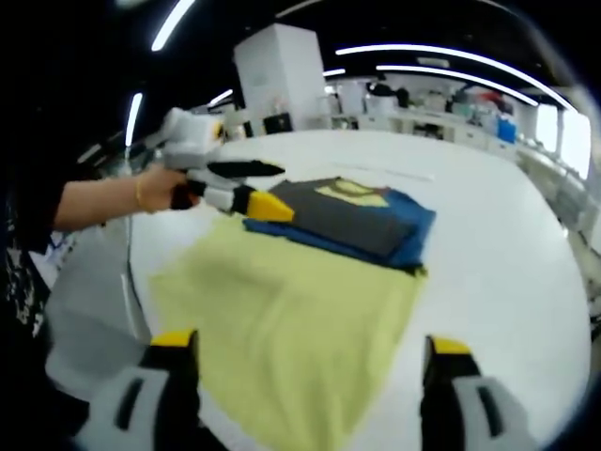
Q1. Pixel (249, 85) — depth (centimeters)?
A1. Approx. 225.2 cm

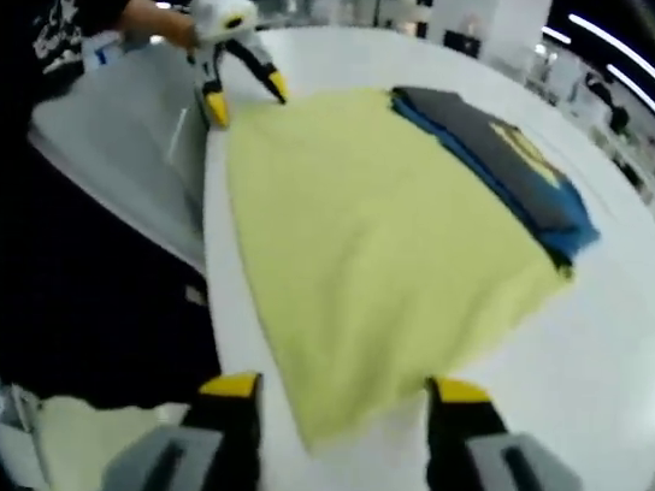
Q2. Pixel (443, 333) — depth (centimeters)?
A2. Approx. 12.8 cm

